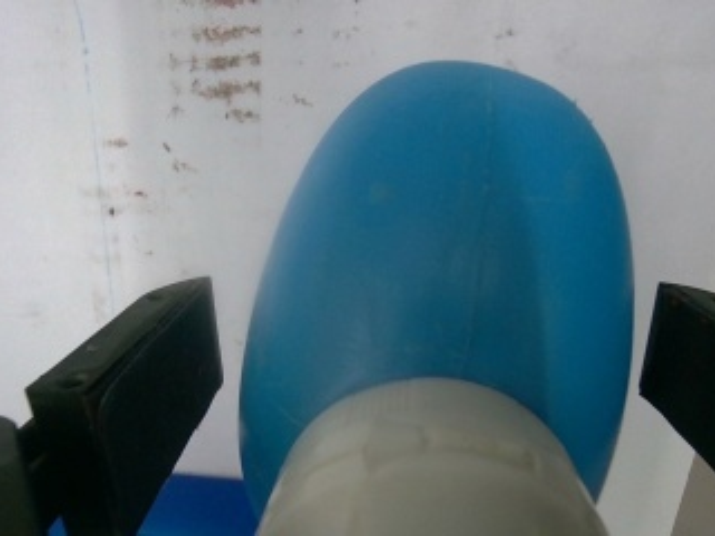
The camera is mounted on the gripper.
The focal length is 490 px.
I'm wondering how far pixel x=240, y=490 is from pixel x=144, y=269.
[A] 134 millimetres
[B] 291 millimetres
[A] 134 millimetres
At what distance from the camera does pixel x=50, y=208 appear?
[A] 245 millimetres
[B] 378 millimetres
[A] 245 millimetres
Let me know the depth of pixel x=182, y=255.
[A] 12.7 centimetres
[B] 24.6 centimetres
[B] 24.6 centimetres
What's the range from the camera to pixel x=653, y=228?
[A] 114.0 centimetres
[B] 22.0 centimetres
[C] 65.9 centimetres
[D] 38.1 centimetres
[B] 22.0 centimetres
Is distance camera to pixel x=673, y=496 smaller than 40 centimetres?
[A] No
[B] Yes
[B] Yes
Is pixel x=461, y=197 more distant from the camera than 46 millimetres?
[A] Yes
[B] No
[A] Yes
